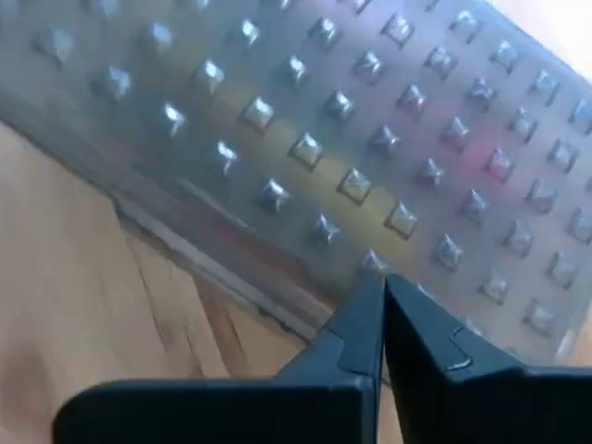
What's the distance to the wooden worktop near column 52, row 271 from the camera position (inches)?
roughly 5.4 in
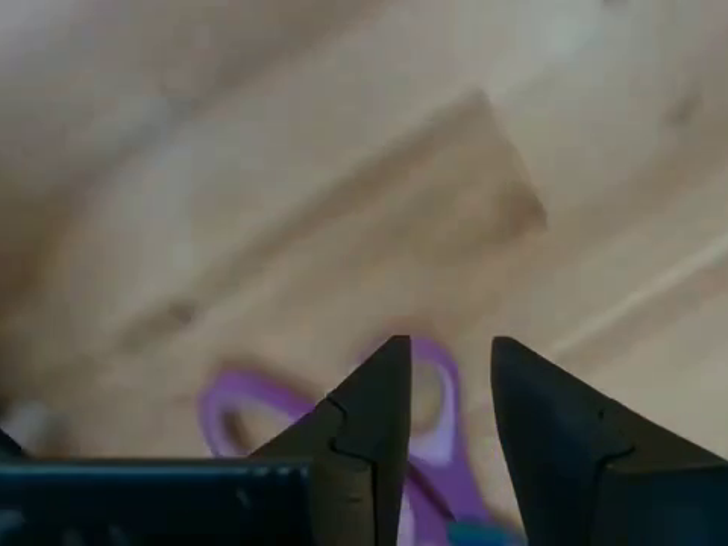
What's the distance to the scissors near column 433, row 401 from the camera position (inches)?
roughly 6.3 in
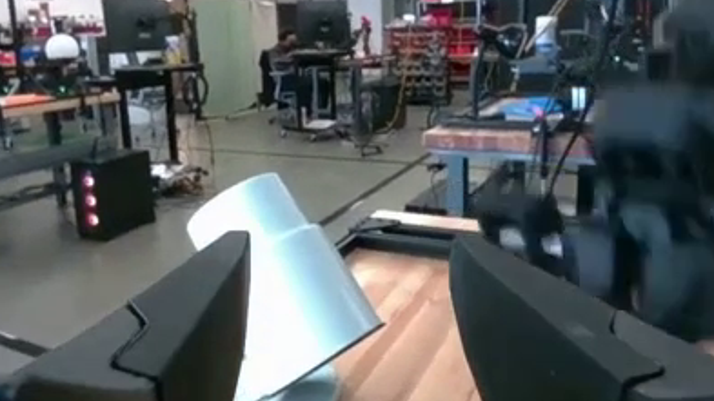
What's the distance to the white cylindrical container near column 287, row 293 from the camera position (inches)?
roughly 17.0 in
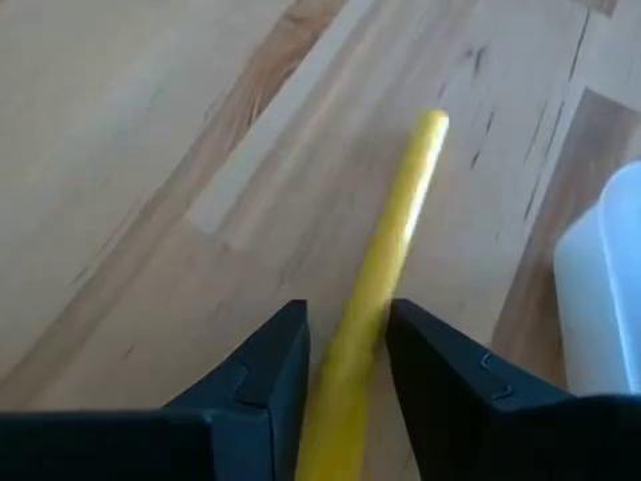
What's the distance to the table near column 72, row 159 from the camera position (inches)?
roughly 4.5 in
